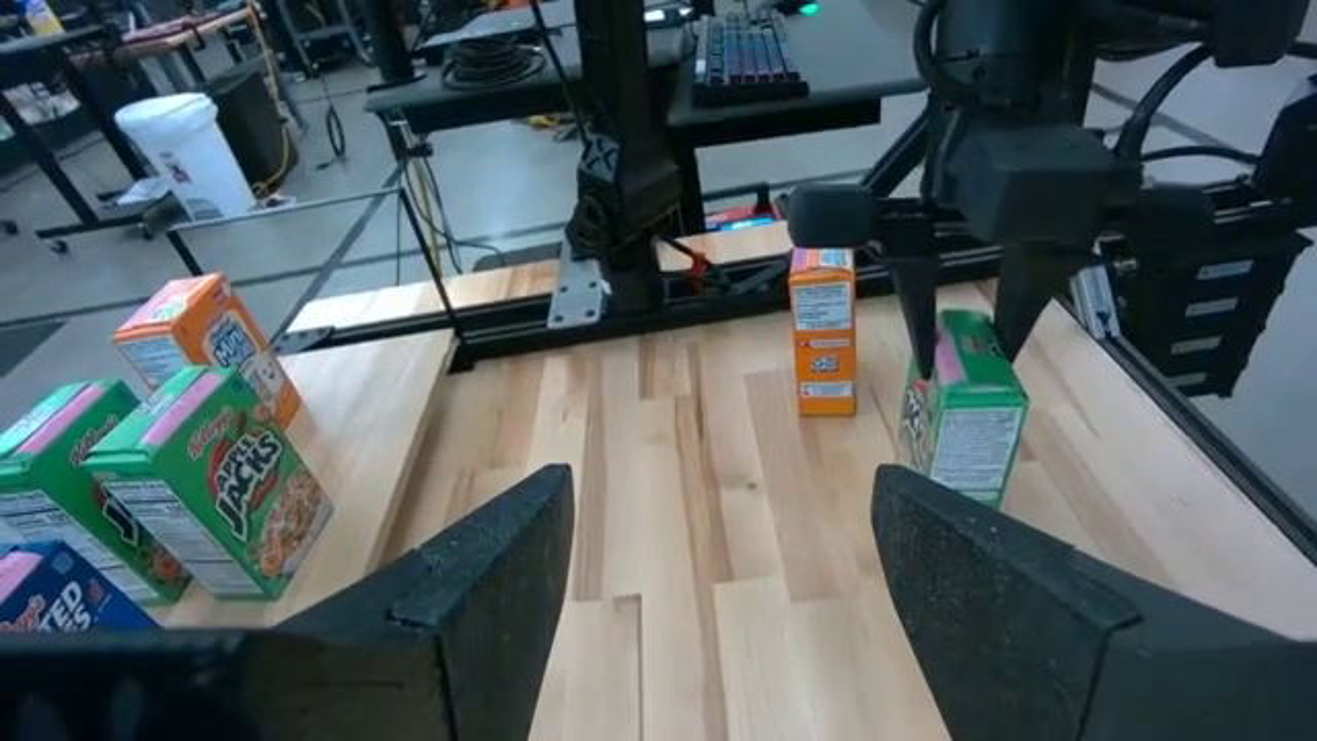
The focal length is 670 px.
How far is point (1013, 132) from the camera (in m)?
0.275
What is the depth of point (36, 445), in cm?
33.5
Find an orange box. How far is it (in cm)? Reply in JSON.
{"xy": [822, 328], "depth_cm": 45.2}
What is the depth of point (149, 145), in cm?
326.3
